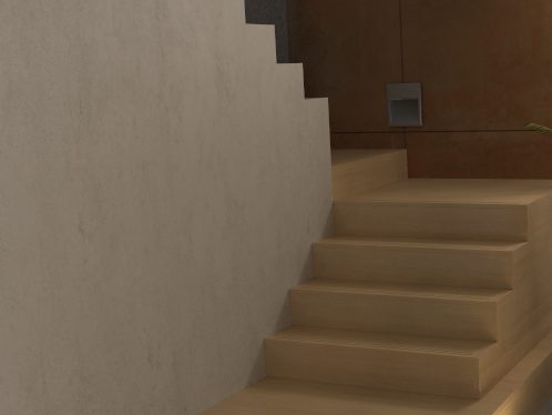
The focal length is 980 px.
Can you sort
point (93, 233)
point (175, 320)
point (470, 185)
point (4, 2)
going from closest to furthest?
point (4, 2), point (93, 233), point (175, 320), point (470, 185)

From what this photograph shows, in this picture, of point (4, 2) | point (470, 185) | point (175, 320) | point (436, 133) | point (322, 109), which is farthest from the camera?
point (436, 133)

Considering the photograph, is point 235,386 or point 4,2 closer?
point 4,2

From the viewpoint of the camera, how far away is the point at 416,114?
5920 millimetres

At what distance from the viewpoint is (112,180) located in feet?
12.0

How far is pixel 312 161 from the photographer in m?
4.95

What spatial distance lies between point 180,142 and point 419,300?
1.31 m

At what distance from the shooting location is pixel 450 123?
5.81 m

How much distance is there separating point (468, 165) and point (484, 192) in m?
0.67

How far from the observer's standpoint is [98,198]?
3.60m

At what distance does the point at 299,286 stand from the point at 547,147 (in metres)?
1.76

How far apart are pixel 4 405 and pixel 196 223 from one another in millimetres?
1166

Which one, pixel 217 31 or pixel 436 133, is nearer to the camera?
pixel 217 31

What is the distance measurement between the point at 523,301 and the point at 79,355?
7.02 ft

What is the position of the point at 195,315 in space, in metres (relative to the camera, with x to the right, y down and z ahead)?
(-0.33, 0.45, 4.13)

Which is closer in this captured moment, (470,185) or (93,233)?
(93,233)

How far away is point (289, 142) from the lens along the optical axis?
4759mm

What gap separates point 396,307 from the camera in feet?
14.8

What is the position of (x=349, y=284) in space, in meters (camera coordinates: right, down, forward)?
(0.36, 0.38, 4.78)

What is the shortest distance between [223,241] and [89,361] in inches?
36.3

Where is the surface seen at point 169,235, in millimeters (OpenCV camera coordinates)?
(-420, 111, 3962)

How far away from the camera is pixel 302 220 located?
16.0ft

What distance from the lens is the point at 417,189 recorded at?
5442 mm
